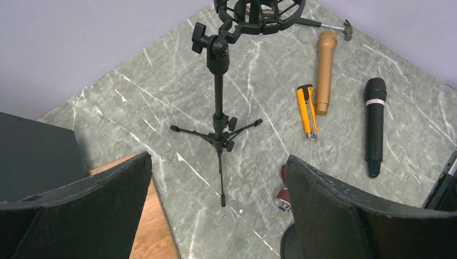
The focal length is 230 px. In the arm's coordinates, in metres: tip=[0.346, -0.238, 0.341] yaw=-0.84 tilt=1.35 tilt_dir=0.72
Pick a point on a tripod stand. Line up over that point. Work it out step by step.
Tripod stand: at (214, 42)
Going straight down, the gripper lands at: (219, 217)
Gap right in the image ≈ -0.006 m
Gap up in the image ≈ 0.114 m
Image right, in the arm's axes = (cos(yaw), sin(yaw)) = (cos(-0.84), sin(-0.84)) = (0.667, -0.745)
Image up, in the arm's axes = (-sin(yaw), cos(yaw)) = (0.745, 0.667)
Move = gap right · image right + gap up · image up = -0.006 · (0.667, -0.745) + 0.114 · (0.745, 0.667) = (0.081, 0.081) m
Target = tip + move = (0.346, -0.238) + (0.081, 0.081) = (0.427, -0.157) m
Distance to move = √(0.081² + 0.081²) = 0.115 m
Already lined up (within 0.02 m)? 0.115 ≥ 0.02, so no
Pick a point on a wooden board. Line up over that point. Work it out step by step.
Wooden board: at (154, 245)
Going straight down, the gripper lands at: (219, 217)
Gap right in the image ≈ -0.111 m
Gap up in the image ≈ -0.051 m
Image right, in the arm's axes = (cos(yaw), sin(yaw)) = (cos(-0.84), sin(-0.84)) = (0.667, -0.745)
Image up, in the arm's axes = (-sin(yaw), cos(yaw)) = (0.745, 0.667)
Move = gap right · image right + gap up · image up = -0.111 · (0.667, -0.745) + (-0.051) · (0.745, 0.667) = (-0.112, 0.049) m
Target = tip + move = (0.346, -0.238) + (-0.112, 0.049) = (0.234, -0.189) m
Distance to move = √((-0.112)² + 0.049²) = 0.122 m
Already lined up (within 0.02 m)? 0.122 ≥ 0.02, so no
